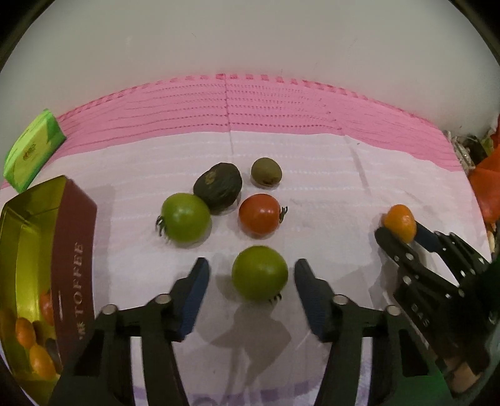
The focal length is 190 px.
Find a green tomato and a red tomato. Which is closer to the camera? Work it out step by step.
Green tomato: pixel (259, 269), depth ≈ 11.0 cm
Red tomato: pixel (261, 213), depth ≈ 13.4 cm
Comparison: 11.0 < 13.4
Closer to the camera: green tomato
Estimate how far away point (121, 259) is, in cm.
13.0
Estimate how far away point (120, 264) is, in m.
0.128
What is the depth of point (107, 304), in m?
0.111
